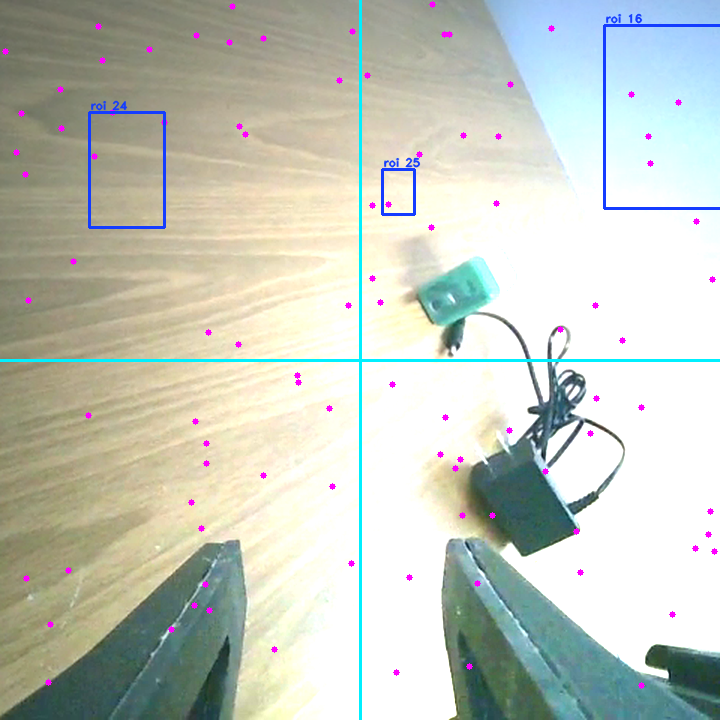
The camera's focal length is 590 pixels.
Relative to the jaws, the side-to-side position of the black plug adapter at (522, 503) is 9.2 centimeters to the right.
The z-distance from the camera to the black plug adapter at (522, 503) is 29.7 centimeters.
